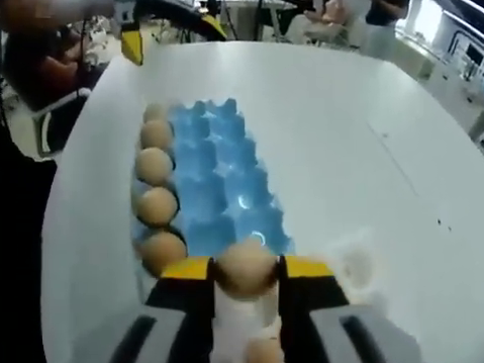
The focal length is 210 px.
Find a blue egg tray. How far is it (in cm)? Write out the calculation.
Position in the image: (218, 180)
Opposite edges: (167, 183), (267, 175)
Size in the image = √((267 − 167)² + (183 − 175)²) = 100 px
Physical size ≈ 10.4 cm
Depth = focal length × physical size ÷ size in the image = 210 × 10.4 ÷ 100 = 21.8 cm
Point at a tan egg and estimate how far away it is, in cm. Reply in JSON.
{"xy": [156, 130], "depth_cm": 22.8}
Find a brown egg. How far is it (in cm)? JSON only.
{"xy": [248, 264], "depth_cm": 9.6}
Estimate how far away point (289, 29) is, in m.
1.889
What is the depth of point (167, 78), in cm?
41.1
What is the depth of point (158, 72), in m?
0.431
